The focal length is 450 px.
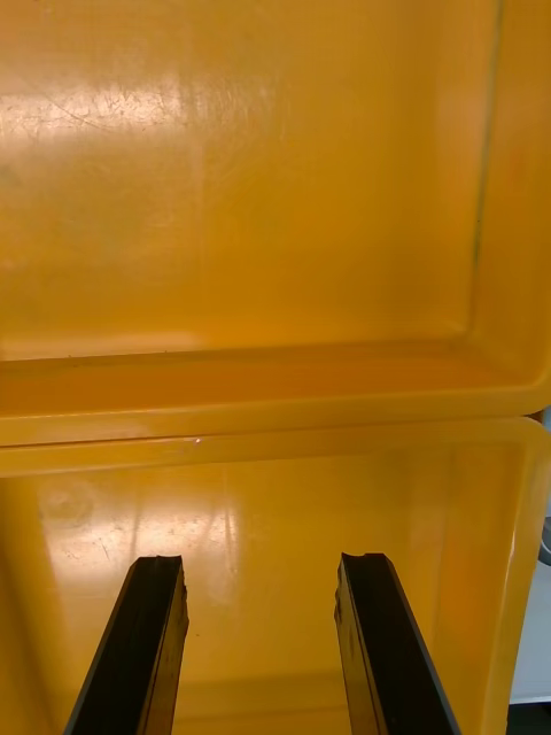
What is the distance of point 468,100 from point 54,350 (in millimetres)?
257

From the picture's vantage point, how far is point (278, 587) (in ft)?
1.03

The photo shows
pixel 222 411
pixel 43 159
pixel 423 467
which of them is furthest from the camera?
pixel 423 467

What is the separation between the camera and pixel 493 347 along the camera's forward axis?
24.0 cm

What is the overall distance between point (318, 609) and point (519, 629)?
129mm

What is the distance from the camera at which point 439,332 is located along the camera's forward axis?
0.26 metres

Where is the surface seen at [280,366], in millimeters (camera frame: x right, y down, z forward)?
(9, 6, 239)

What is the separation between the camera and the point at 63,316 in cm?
24.9

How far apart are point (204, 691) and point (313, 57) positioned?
0.43 meters

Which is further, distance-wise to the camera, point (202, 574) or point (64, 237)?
point (202, 574)

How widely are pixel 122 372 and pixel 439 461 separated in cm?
20.4

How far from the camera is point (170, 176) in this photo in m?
0.23

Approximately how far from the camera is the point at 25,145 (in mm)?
221

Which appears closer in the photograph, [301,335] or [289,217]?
[289,217]

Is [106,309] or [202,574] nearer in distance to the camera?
[106,309]

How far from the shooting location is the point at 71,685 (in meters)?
0.33

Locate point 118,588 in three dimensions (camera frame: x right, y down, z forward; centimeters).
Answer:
(-10.0, 16.0, 30.8)

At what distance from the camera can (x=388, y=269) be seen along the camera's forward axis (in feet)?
0.82

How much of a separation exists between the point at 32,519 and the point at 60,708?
0.17m

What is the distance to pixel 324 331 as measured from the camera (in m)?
0.26

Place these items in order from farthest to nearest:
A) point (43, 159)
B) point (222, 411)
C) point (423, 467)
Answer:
point (423, 467) > point (43, 159) > point (222, 411)

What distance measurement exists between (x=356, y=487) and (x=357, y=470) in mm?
13

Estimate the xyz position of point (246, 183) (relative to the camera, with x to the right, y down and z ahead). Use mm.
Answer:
(-9, -90, 233)
